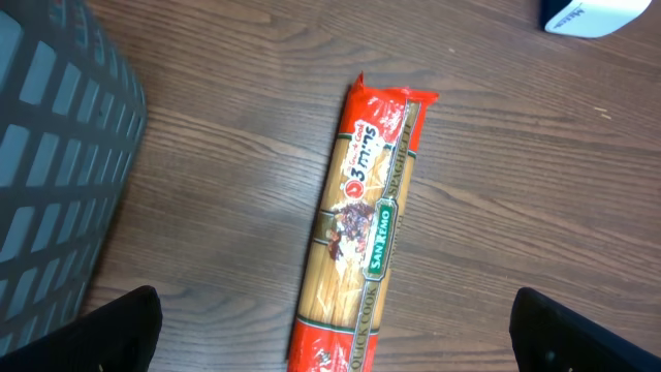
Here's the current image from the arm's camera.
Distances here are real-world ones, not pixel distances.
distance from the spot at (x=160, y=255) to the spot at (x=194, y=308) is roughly 2.4 in
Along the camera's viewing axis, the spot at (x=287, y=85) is 13.4 in out.
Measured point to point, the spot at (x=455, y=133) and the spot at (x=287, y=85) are 7.5 in apart.
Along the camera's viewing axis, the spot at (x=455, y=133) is 14.7 in out.
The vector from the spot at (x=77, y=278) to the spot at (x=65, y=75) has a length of 6.8 in.
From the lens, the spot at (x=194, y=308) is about 12.8 in away.
